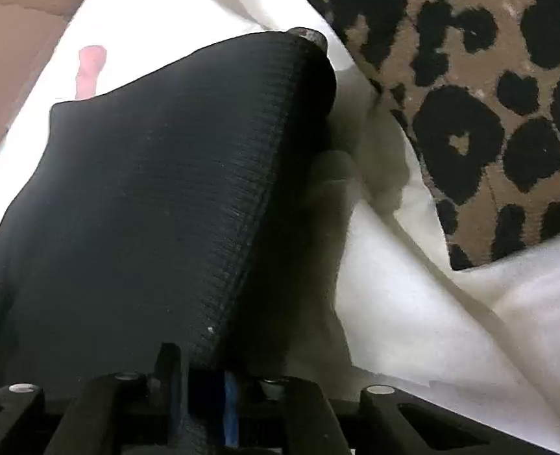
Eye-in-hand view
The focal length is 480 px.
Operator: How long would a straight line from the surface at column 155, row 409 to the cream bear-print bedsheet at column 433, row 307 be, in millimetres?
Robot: 86 mm.
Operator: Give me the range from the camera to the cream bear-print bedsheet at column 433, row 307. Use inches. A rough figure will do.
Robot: 5 in.
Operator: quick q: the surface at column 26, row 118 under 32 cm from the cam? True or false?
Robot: False.
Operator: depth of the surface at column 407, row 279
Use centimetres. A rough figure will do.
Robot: 14 cm.
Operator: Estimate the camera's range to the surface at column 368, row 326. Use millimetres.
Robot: 147 mm.
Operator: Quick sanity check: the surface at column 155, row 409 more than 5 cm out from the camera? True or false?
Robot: True.
